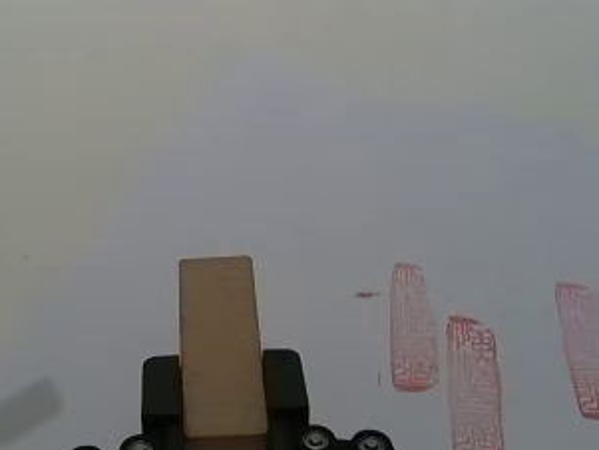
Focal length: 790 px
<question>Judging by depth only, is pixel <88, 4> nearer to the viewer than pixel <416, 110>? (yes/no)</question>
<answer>no</answer>
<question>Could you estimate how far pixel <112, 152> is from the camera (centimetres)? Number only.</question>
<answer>27.2</answer>
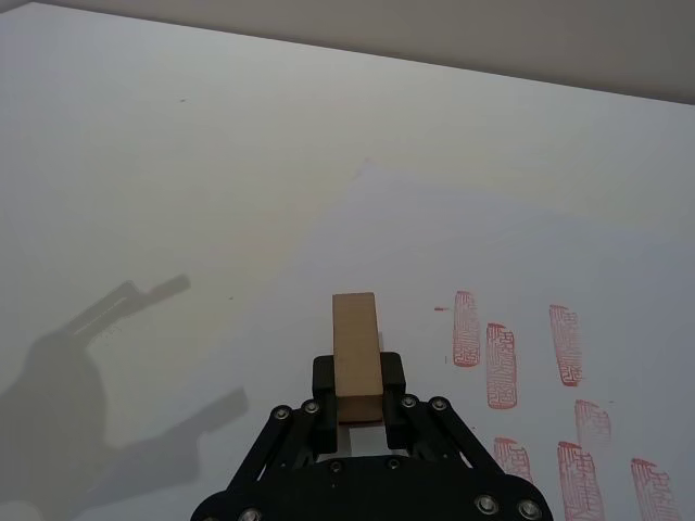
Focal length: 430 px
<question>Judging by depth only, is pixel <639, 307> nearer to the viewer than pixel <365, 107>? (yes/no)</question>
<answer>yes</answer>
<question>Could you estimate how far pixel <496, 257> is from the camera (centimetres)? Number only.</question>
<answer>20.4</answer>
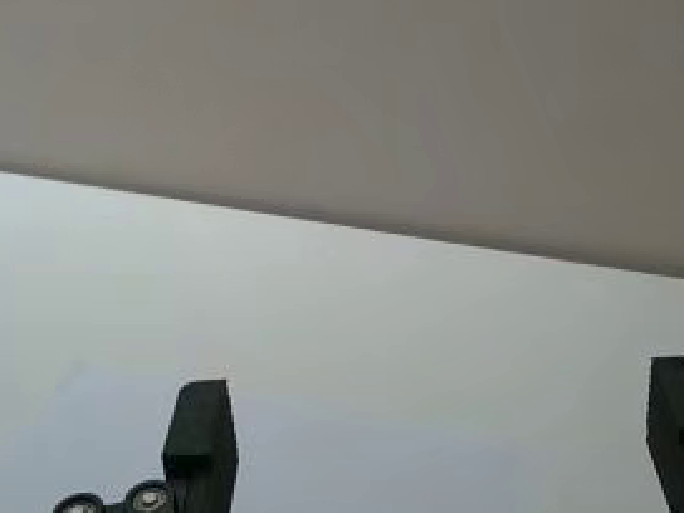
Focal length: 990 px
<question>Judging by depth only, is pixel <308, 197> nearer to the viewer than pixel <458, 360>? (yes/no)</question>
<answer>no</answer>
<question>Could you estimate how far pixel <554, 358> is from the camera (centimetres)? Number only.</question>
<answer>45.7</answer>
